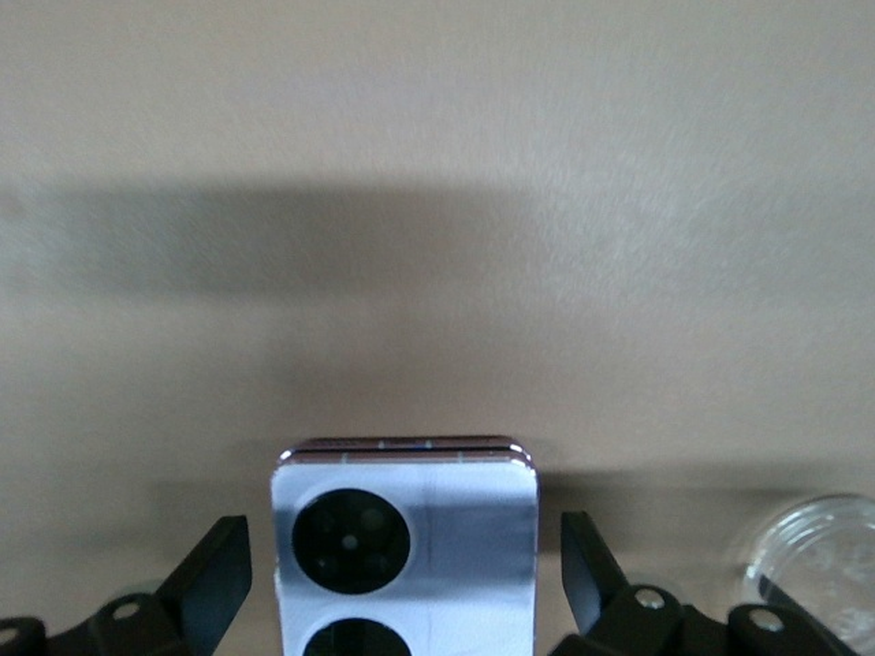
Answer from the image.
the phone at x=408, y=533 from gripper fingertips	0.7 in
